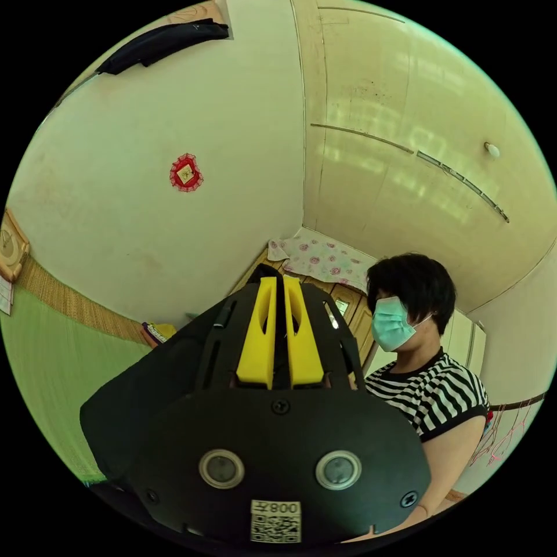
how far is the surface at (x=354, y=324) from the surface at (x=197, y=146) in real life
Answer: around 3.11 meters
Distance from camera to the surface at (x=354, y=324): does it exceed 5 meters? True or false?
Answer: false
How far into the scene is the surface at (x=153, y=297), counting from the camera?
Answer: around 1.56 meters
